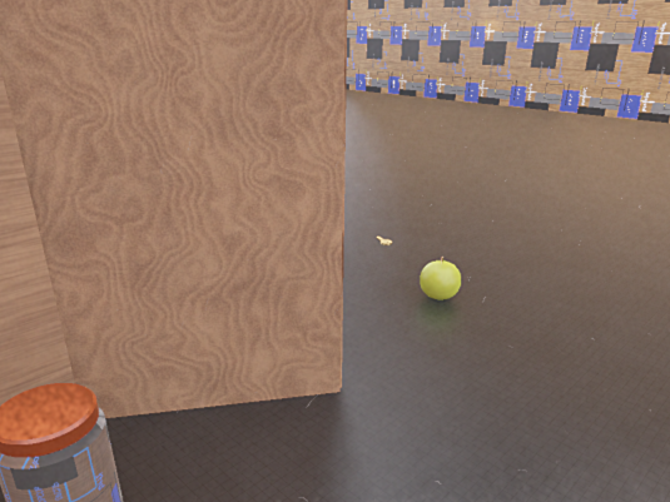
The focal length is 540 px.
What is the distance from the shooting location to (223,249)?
0.517 m

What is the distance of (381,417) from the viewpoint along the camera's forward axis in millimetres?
559

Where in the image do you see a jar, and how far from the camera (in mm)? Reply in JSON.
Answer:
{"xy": [56, 472], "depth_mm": 363}

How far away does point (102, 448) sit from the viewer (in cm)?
39.1

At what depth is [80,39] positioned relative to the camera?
436 mm

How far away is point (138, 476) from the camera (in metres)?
0.481

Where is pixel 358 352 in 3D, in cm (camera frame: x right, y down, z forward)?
(3.1, 13.0, 68.0)

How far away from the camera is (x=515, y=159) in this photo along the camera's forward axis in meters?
1.822

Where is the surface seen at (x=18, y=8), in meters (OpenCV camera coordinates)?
(-0.235, -0.179, 0.421)

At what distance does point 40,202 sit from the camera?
472 mm

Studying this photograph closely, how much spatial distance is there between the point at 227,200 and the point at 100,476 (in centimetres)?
24.9

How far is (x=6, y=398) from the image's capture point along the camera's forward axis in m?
0.488
